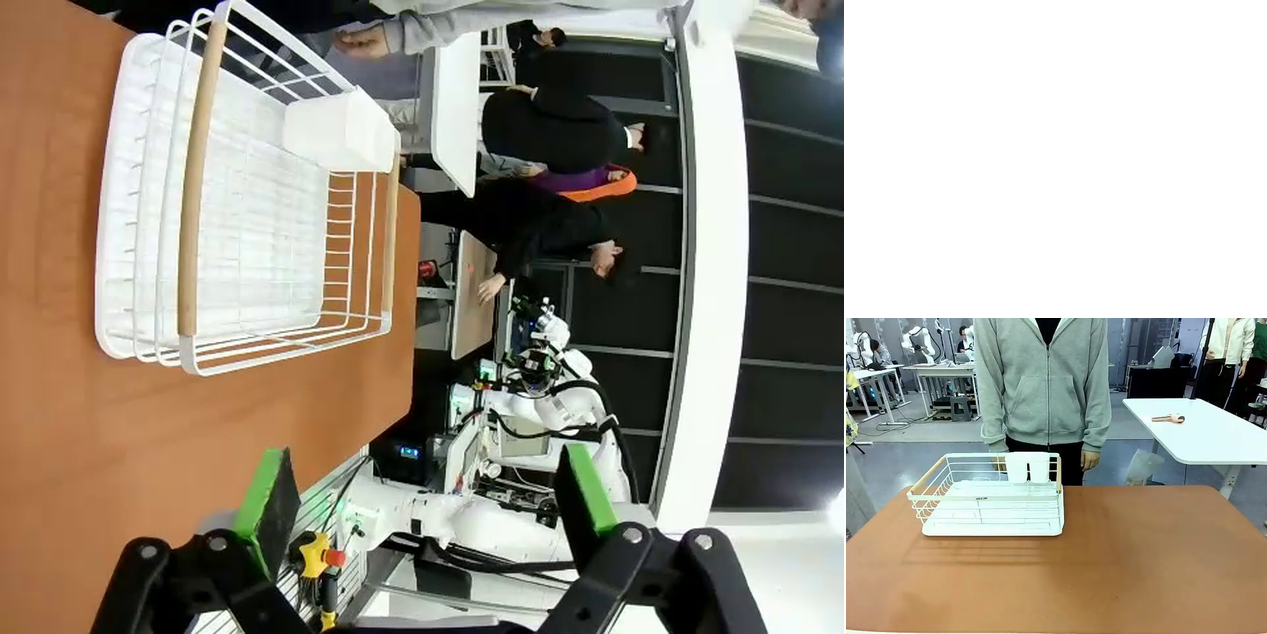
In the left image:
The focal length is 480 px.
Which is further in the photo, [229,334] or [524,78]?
[524,78]

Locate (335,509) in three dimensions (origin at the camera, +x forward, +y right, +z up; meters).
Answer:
(1.081, -0.207, -0.444)

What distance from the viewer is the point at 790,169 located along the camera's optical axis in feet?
9.284

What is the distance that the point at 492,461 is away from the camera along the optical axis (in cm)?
315.2

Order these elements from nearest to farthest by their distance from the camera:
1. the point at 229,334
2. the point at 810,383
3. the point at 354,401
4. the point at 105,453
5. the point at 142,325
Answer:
the point at 105,453
the point at 142,325
the point at 229,334
the point at 354,401
the point at 810,383

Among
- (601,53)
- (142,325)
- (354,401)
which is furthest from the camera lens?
(601,53)

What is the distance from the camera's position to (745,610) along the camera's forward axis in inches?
3.50

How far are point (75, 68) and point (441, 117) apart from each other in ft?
3.841

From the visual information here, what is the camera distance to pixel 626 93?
3320mm

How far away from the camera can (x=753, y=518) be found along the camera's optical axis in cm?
305.6

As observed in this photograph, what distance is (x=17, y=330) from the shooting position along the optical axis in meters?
0.278

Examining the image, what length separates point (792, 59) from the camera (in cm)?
260.2

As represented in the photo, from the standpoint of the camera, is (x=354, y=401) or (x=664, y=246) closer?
(x=354, y=401)

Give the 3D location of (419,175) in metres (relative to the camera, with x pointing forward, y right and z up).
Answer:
(3.052, -0.011, 0.981)

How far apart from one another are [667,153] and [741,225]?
0.796 meters

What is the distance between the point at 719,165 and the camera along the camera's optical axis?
9.606 feet

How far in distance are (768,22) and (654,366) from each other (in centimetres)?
301.8

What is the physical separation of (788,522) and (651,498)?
1325 millimetres

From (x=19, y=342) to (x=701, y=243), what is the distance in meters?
3.668

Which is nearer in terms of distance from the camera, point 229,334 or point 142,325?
point 142,325

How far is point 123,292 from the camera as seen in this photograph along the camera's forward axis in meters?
0.388

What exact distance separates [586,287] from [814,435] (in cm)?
237.8

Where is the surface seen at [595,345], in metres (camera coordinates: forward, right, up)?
(3.540, 1.345, -0.164)
